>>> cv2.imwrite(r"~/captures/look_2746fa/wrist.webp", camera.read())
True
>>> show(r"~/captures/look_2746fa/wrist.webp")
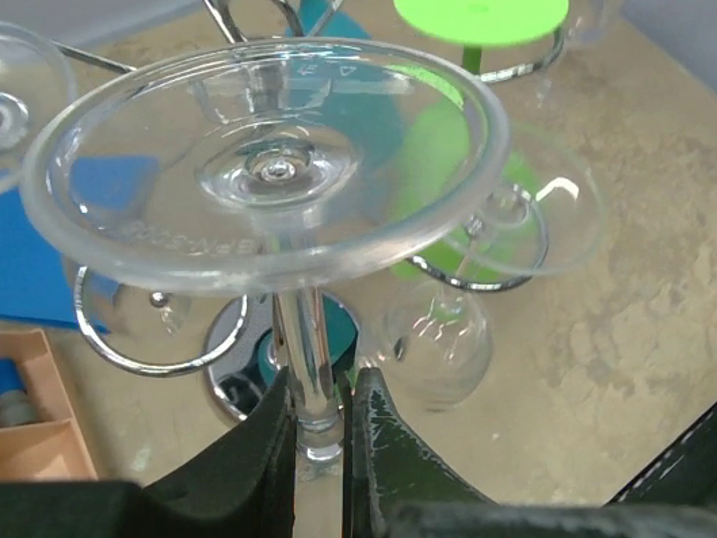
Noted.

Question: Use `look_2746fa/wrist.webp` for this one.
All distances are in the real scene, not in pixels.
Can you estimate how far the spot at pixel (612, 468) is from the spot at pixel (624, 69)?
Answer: 0.509 m.

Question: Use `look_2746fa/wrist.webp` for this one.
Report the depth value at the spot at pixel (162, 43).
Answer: 0.692 m.

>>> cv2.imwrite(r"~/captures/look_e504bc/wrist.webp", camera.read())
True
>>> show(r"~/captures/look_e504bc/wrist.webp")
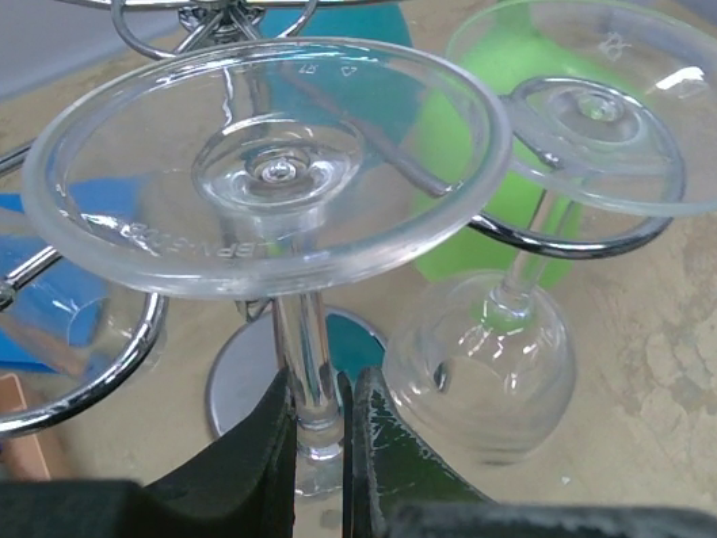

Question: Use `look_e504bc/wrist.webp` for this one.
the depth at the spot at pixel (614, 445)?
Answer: 0.413 m.

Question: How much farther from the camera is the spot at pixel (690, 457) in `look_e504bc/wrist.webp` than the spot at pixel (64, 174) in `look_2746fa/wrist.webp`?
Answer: 0.328 m.

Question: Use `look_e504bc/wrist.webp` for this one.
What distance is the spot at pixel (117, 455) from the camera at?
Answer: 0.409 m.

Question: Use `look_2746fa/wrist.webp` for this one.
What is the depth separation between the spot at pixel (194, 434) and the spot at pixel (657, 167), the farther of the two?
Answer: 0.187 m.

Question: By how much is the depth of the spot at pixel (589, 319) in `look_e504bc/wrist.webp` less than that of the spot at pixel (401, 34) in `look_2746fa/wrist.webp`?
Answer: 0.267 m.

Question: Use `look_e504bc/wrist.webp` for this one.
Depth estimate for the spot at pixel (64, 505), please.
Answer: 0.033 m.

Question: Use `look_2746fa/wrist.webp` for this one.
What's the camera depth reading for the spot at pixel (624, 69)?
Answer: 0.742 m.

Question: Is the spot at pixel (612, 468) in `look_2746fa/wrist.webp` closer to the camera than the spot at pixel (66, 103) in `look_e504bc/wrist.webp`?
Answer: Yep.

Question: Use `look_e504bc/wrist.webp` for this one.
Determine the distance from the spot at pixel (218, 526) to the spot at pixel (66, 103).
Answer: 0.641 m.

